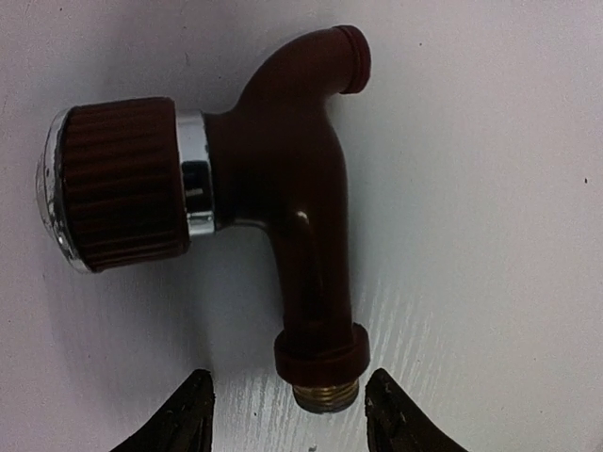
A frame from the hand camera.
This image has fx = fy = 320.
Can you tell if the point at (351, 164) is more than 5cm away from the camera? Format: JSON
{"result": true}
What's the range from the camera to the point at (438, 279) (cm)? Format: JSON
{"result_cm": 10.6}
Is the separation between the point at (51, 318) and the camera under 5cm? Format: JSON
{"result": false}
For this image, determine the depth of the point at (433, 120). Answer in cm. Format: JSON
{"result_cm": 9.9}
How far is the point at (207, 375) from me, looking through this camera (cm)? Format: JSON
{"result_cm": 8.9}
